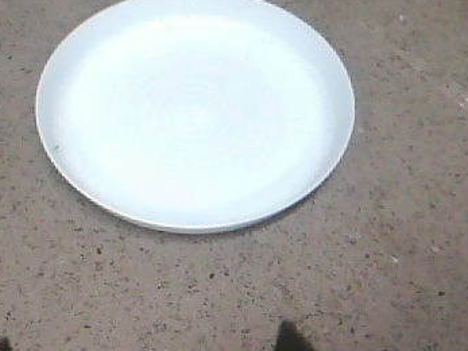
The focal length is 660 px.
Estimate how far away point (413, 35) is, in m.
0.430
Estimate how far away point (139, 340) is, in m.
0.327
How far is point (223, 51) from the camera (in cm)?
42.2
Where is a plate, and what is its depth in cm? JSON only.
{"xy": [194, 110], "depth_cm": 39.7}
